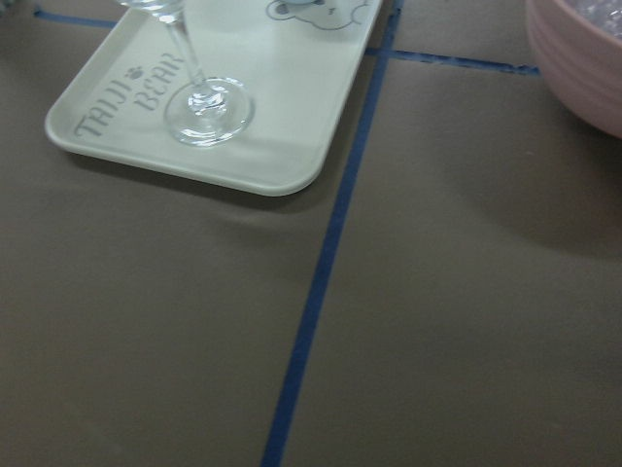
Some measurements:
Seen from the camera, the spot at pixel column 606, row 425 lies at a depth of 23 cm.
Between the spot at pixel column 68, row 171 and the spot at pixel column 564, row 347, the one that lies farther from the camera is the spot at pixel column 68, row 171.
The estimated depth of the spot at pixel column 175, row 241 from the camera is 30 cm.
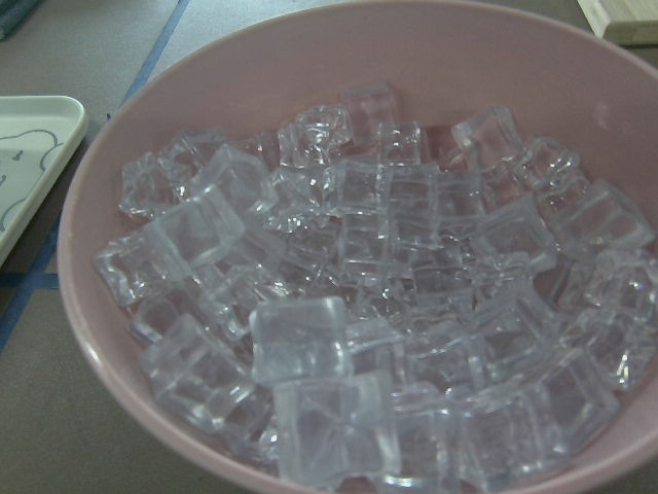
Seen from the camera, the spot at pixel column 10, row 120 lies at a depth of 34 cm.
Between the spot at pixel column 6, row 40 and the spot at pixel column 641, row 166, the one that lies farther from the camera is the spot at pixel column 6, row 40.
The estimated depth of the spot at pixel column 258, row 318 from the camera is 13 cm.
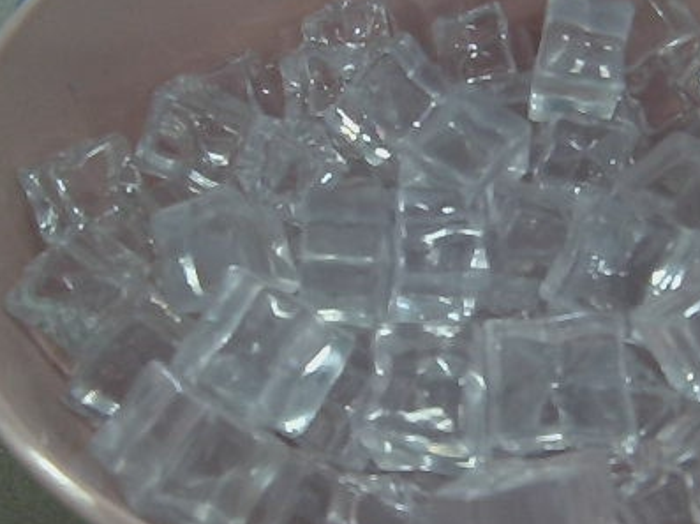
Seen from the camera, the spot at pixel column 619, row 441 lies at a depth of 14 cm.
Between the spot at pixel column 478, row 55 and the spot at pixel column 543, row 514, the one that lies farther from the camera is the spot at pixel column 478, row 55.
The estimated depth of the spot at pixel column 510, row 143 from the camera is 19 cm.
